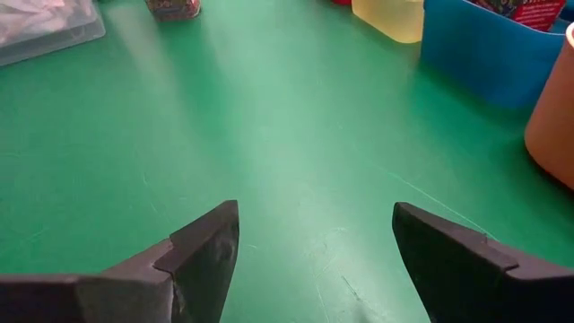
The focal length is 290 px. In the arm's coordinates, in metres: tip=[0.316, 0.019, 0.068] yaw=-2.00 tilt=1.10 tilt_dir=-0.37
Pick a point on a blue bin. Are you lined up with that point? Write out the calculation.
Blue bin: at (495, 55)
Spot straight below the gripper: (326, 282)
Error right in the image ≈ 0.140 m
Error up in the image ≈ 0.148 m
Image right, in the arm's axes = (cos(yaw), sin(yaw)) = (cos(-2.00), sin(-2.00)) = (-0.416, -0.909)
Image up, in the arm's axes = (-sin(yaw), cos(yaw)) = (0.909, -0.416)
Move = error right · image right + error up · image up = 0.140 · (-0.416, -0.909) + 0.148 · (0.909, -0.416) = (0.076, -0.189) m
Goal = tip + move = (0.316, 0.019) + (0.076, -0.189) = (0.392, -0.170) m
Distance to move = √(0.076² + (-0.189)²) = 0.204 m
Lined up (within 0.02 m)? 0.204 ≥ 0.02, so no
